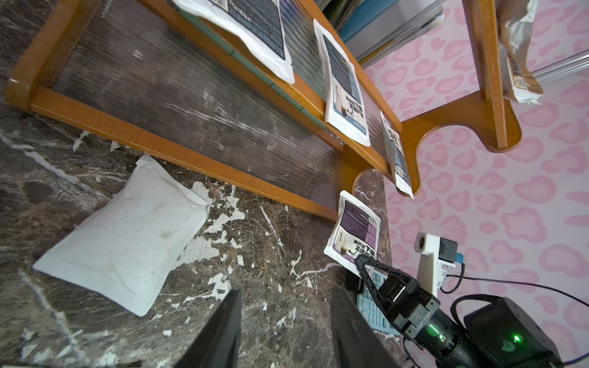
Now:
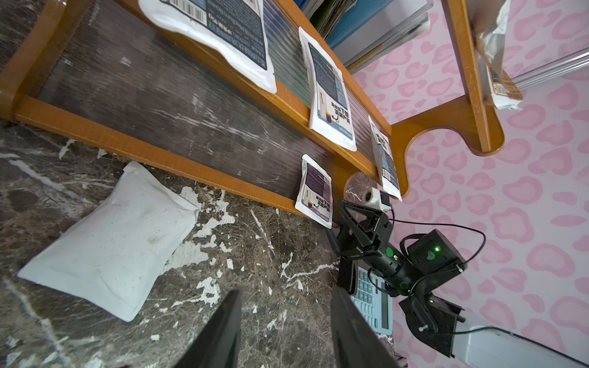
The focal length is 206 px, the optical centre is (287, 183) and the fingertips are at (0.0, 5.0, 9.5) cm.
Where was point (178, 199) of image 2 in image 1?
[189, 194]
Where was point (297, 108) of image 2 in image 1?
[313, 100]
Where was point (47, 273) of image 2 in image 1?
[61, 265]
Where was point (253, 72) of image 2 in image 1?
[272, 61]
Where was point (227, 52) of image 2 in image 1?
[247, 40]
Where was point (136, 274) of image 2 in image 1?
[148, 269]
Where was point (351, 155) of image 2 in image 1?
[364, 150]
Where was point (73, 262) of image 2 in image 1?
[87, 255]
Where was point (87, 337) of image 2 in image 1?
[101, 331]
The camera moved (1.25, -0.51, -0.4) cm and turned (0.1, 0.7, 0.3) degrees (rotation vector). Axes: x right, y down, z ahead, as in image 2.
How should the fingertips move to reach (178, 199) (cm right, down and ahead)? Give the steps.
Match in image 1: (189, 194)
Lens distortion: small
Corrected for the turn = (189, 194) rotated by (-0.1, -0.7, -0.3) degrees = (186, 195)
Shift in x = 186 - 178 = 8 px, too small to triangulate
Depth by eye ≈ 25.1 cm
Right of the camera ≈ -13.3 cm
Down from the camera ≈ 1.8 cm
From the fingertips = (right, down, depth) - fingertips = (-13.3, 1.8, 25.1) - (0.0, 5.0, 9.5) = (-13.3, -3.2, 15.6) cm
Is that point where the fingertips would close? no
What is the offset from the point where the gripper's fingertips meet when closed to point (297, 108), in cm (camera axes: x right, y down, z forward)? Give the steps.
Match in image 1: (313, 100)
Lens distortion: small
Corrected for the turn = (313, 100) rotated by (-0.1, -0.7, -0.3) degrees = (310, 100)
Shift in x = 310 - 297 = 13 px
Pixels from centre = 310 - 287 = 23 px
Depth = (focal length × move right - pixels from centre × move ahead) / shift = (206 × 1.25 - 23 × (-0.4)) / 13 = (257.5 - (-9.2)) / 13 = 266.7 / 13 = 20.5 cm
Right of the camera ≈ 1.0 cm
Down from the camera ≈ -7.0 cm
From the fingertips = (right, down, depth) - fingertips = (1.0, -7.0, 20.5) - (0.0, 5.0, 9.5) = (1.0, -12.0, 11.0) cm
Is that point where the fingertips would close? no
